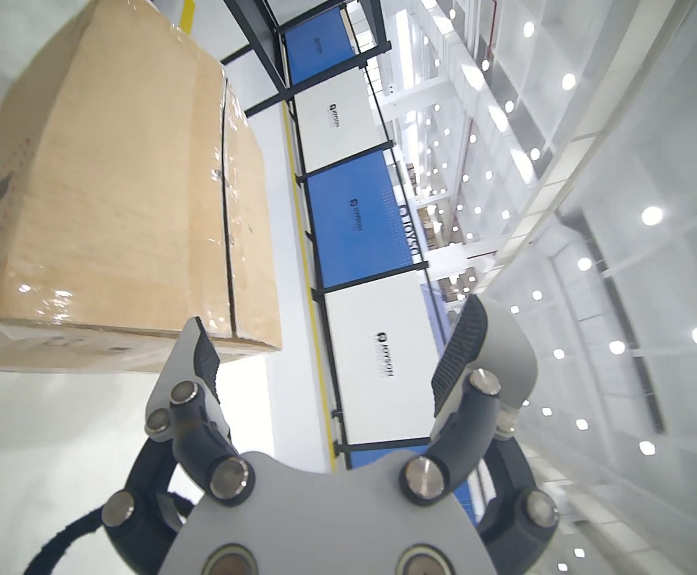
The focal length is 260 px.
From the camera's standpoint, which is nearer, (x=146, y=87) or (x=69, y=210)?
(x=69, y=210)

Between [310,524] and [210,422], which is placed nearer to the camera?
[310,524]

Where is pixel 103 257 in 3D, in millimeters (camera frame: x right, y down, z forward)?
(-130, -20, 144)

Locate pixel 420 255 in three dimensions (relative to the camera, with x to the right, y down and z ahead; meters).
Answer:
(0.778, -0.336, 2.419)

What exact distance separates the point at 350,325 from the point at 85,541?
2.258 meters

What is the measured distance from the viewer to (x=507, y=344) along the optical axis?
77mm

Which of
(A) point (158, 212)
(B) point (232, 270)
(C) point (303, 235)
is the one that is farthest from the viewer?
(C) point (303, 235)

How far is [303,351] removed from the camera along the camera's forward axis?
7.132 feet

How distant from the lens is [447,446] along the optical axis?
6.2cm

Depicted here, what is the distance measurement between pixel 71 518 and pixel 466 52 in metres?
6.245

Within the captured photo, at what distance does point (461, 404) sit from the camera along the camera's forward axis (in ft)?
0.225

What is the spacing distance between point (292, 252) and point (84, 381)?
7.111 ft

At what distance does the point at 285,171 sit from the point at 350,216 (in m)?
0.790

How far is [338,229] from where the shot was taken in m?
2.708

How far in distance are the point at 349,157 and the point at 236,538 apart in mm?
3100

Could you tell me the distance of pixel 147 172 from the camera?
17.7cm

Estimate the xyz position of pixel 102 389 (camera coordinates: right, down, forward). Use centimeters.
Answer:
(-24.8, 10.1, 27.4)

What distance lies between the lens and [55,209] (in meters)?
0.129

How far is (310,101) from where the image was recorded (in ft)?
9.930

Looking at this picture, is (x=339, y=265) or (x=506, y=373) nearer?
(x=506, y=373)

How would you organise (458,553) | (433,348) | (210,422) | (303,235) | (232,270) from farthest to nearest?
(303,235)
(433,348)
(232,270)
(210,422)
(458,553)

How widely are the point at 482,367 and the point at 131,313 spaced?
0.582ft

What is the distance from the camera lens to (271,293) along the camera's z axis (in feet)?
1.016
